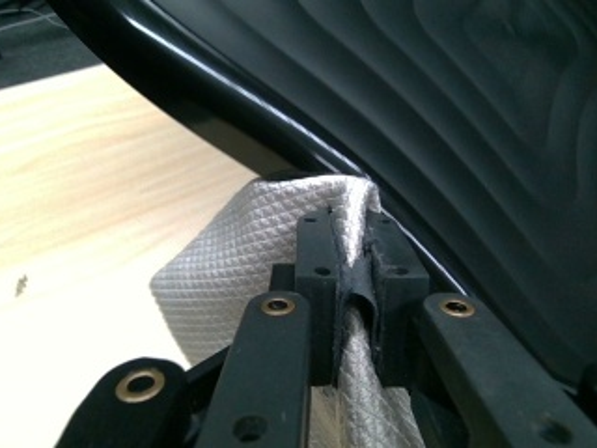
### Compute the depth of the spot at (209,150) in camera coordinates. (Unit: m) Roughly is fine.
Looks like 0.35 m.

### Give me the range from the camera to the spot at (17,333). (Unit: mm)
Approximately 252 mm.

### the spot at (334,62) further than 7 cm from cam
Yes

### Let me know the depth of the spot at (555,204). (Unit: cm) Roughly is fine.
Depth: 16 cm.

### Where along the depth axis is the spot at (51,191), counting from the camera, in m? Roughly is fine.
Around 0.31 m.

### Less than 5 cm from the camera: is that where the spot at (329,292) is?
No

